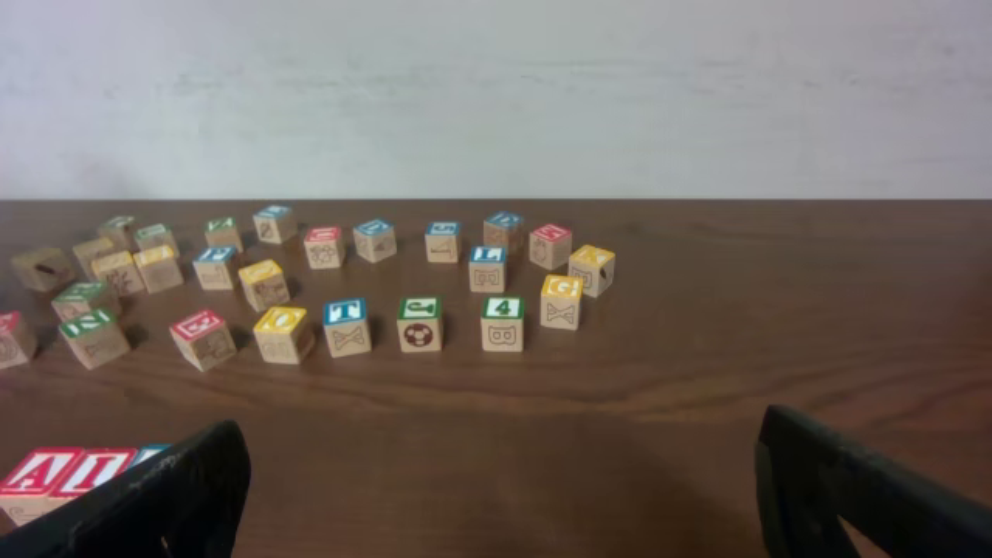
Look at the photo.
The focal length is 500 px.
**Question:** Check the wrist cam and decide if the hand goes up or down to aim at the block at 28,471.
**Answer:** down

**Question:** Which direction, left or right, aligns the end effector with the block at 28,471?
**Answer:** left

